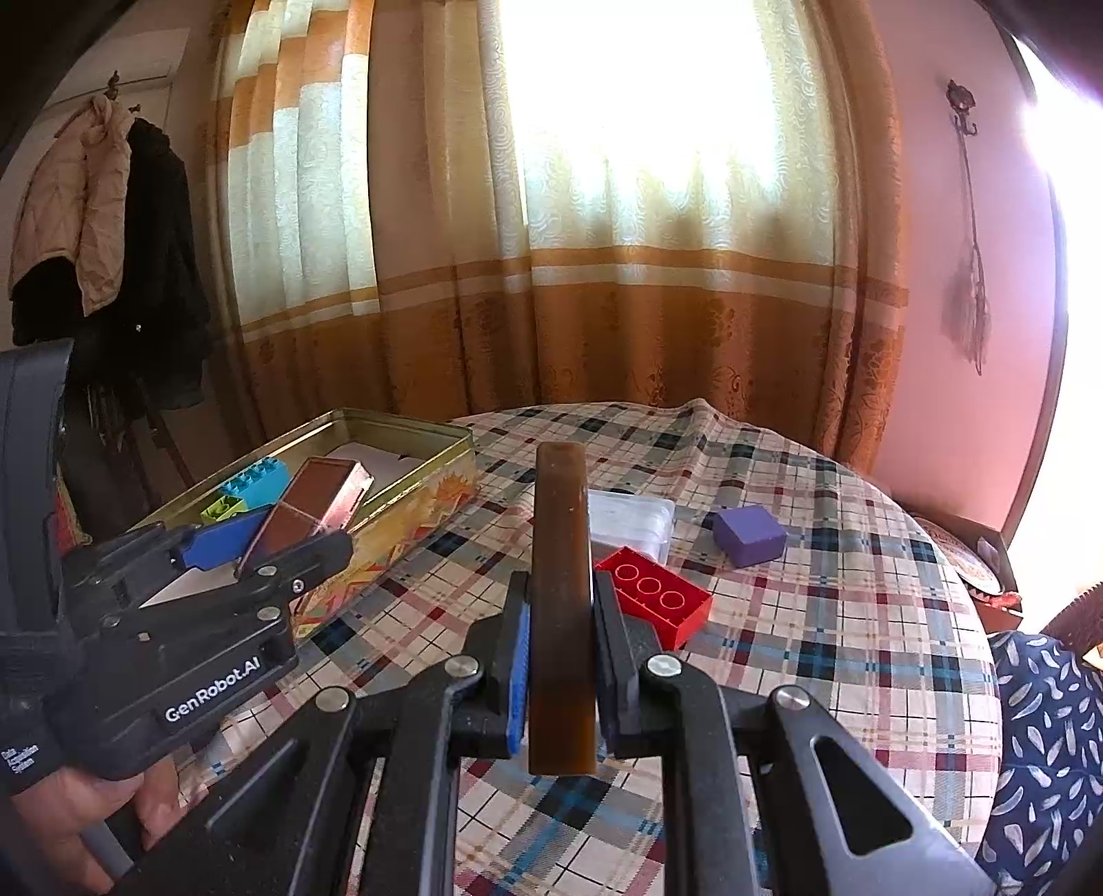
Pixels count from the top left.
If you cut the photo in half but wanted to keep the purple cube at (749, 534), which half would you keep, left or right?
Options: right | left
right
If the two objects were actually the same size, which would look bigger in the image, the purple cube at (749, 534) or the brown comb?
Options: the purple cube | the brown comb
the brown comb
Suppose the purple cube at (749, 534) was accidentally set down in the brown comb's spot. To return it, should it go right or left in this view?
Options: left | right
right
